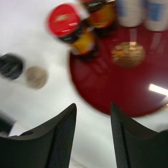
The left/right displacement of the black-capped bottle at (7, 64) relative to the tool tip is 18.8 centimeters left.
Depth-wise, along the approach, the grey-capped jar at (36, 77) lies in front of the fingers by 18.8 centimeters.
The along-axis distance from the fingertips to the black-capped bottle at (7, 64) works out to 15.1 centimeters.
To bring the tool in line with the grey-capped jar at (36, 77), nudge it left.
